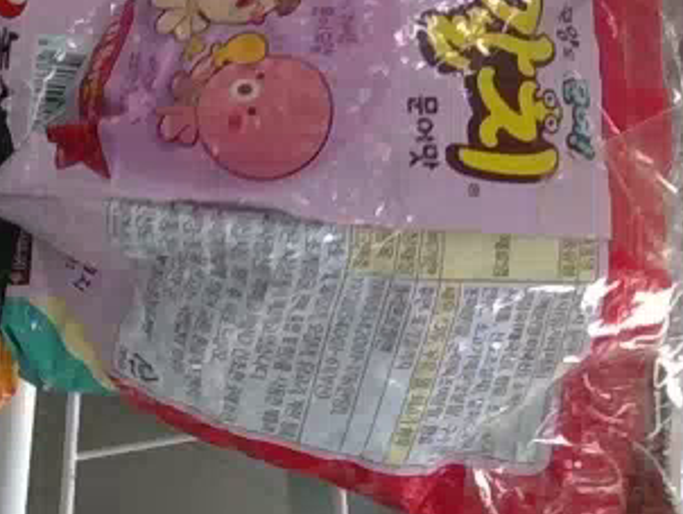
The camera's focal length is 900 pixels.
Estimate the camera's range to pixel [600, 474]. Tell me briefly. Close to 7.8 in.
How far away from the viewer does pixel [46, 71] sit? Tell me briefly. About 7.5 in from the camera.
Give me the depth of pixel [643, 21]. Answer in a sentence. Pixel [643, 21] sits about 7.4 in away.
Depth reading at pixel [654, 16]? Tell me briefly. About 7.4 in from the camera.
Check whether the distance from the camera to pixel [677, 93] is below 11 in. (yes/no) Yes.
What's the range from the camera to pixel [582, 506]? Answer in a sentence. Its depth is about 7.9 in.
In three-dimensional space, how far apart are pixel [600, 474] and pixel [641, 48]? Answer in a sentence. I'd say 3.6 in.
What's the range from the camera to pixel [641, 48]? Tell me briefly. Around 7.3 in.
